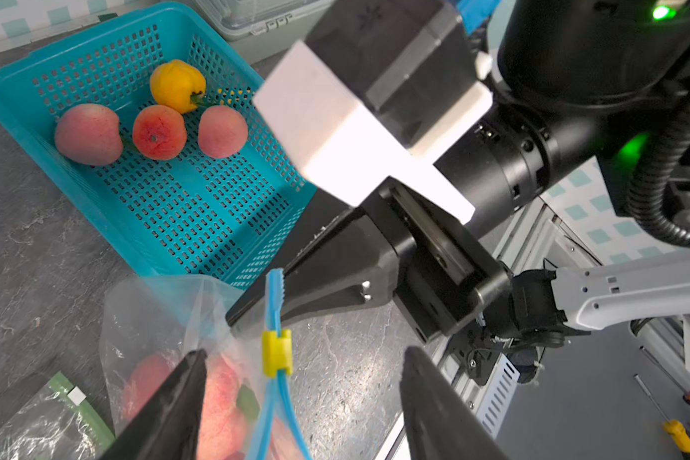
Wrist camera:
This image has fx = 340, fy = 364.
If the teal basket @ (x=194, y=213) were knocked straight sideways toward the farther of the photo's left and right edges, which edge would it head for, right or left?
Right.

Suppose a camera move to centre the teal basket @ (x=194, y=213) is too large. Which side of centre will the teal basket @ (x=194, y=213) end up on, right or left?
Right.

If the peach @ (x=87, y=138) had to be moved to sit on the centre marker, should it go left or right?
Right.

